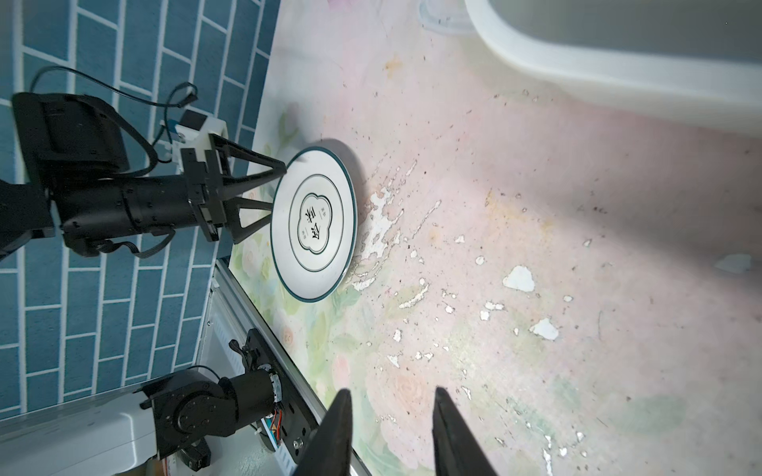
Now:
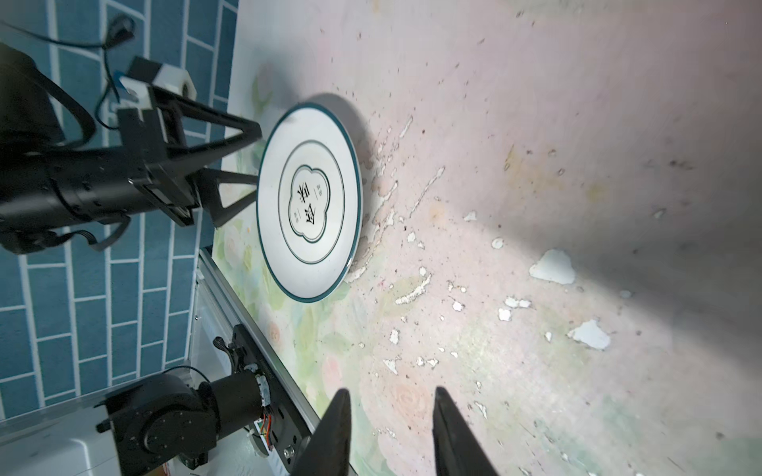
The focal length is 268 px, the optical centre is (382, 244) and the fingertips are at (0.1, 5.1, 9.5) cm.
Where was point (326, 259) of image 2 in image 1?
[327, 268]
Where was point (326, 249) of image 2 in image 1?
[328, 260]
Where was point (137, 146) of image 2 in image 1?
[197, 175]
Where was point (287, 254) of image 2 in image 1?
[295, 264]
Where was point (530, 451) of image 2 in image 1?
[503, 423]
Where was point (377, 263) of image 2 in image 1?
[384, 275]
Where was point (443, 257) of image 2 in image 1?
[438, 270]
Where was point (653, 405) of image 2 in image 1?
[586, 380]
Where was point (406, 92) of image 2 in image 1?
[412, 141]
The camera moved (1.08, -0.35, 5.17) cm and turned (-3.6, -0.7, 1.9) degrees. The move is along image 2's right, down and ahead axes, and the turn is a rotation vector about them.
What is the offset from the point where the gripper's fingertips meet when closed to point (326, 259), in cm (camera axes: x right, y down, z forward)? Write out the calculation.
In image 1: (327, 268)
Lens distortion: small
With the camera's turn undone = (327, 268) rotated by (3.6, 0.7, -1.9) degrees = (331, 253)
Disparity in y = 253 - 259 = -6 px, too small to triangulate
Depth ≈ 26.1 cm
Right of the camera = (x - centre x) × depth / focal length = (326 - 382) × 26.1 / 268 = -5.5 cm
Down from the camera = (y - centre y) × depth / focal length = (259 - 244) × 26.1 / 268 = 1.5 cm
Offset = (right, down, depth) - fingertips = (-5.5, 1.5, 26.1) - (0.1, 5.1, 9.5) = (-5.6, -3.6, 16.6) cm
Between the fingers? no
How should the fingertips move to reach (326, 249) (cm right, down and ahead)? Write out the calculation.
In image 1: (328, 260)
Lens distortion: small
With the camera's turn undone = (328, 260) rotated by (3.6, 0.7, -1.9) degrees = (332, 245)
Disparity in x = 332 - 326 = 6 px, too small to triangulate
Depth ≈ 26.2 cm
Right of the camera = (x - centre x) × depth / focal length = (326 - 382) × 26.2 / 268 = -5.5 cm
Down from the camera = (y - centre y) × depth / focal length = (249 - 244) × 26.2 / 268 = 0.5 cm
Offset = (right, down, depth) - fingertips = (-5.5, 0.5, 26.2) - (0.1, 5.1, 9.5) = (-5.6, -4.6, 16.7) cm
Between the fingers? no
